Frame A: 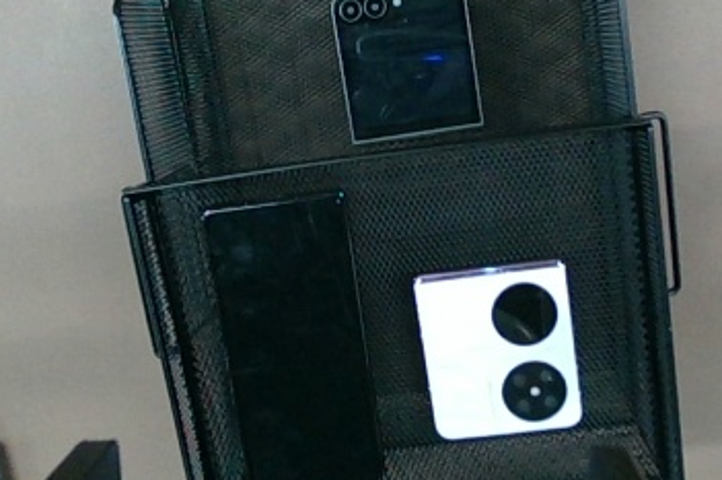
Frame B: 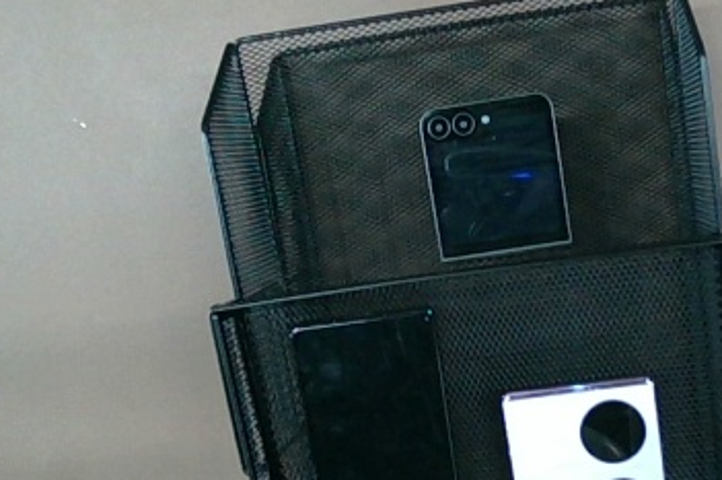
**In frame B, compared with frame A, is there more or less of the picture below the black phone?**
Less.

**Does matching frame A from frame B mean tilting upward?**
No.

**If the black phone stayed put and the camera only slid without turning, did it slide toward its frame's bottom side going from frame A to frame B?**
No.

